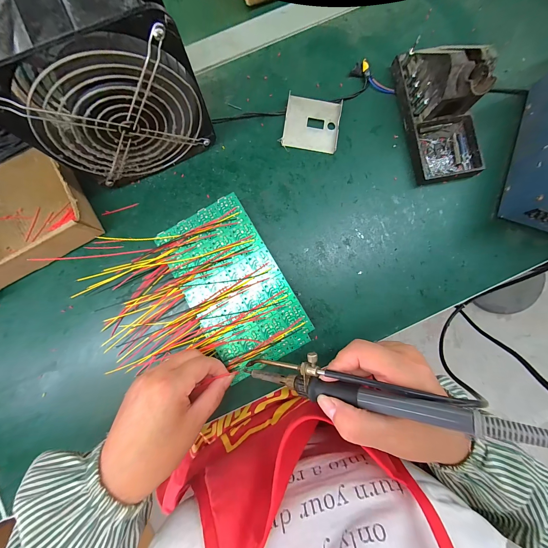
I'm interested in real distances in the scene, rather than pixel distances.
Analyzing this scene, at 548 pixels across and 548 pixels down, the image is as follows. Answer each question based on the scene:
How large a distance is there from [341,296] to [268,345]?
0.352ft

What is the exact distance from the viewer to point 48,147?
8.28 inches

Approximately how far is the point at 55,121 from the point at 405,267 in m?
0.37

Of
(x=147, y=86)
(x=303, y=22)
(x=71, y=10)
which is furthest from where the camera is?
(x=303, y=22)

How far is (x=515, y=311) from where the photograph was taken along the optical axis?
1118 mm

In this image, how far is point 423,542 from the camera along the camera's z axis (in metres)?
0.16

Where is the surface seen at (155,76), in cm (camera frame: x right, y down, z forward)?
(-9.5, -15.8, 19.3)

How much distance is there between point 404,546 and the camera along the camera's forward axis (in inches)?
6.22

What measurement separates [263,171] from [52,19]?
0.661 feet

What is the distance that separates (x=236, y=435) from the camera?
287mm

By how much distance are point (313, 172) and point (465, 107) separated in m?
0.19

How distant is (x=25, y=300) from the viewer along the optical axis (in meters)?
0.29

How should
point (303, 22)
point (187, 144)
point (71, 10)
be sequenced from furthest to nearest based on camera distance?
1. point (303, 22)
2. point (187, 144)
3. point (71, 10)

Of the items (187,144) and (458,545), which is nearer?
(458,545)

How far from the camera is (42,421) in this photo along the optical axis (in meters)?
0.28

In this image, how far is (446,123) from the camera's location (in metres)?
0.30

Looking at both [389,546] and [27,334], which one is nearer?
[389,546]

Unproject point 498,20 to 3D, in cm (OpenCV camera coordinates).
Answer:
(31.6, -35.7, 34.1)

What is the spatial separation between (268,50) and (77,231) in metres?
0.33

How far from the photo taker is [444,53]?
25.5cm

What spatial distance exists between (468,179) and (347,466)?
14.06 inches

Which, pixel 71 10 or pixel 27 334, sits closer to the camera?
pixel 71 10

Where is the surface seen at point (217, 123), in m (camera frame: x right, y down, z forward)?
(-0.073, -0.192, 0.309)
